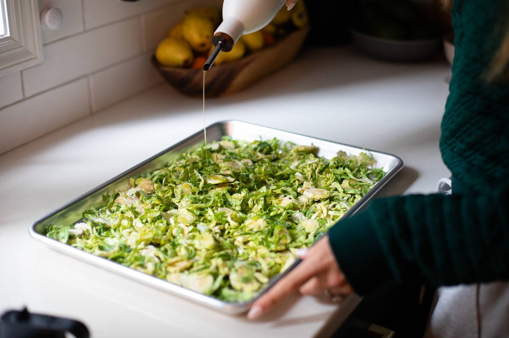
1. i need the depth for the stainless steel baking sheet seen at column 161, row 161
129 cm
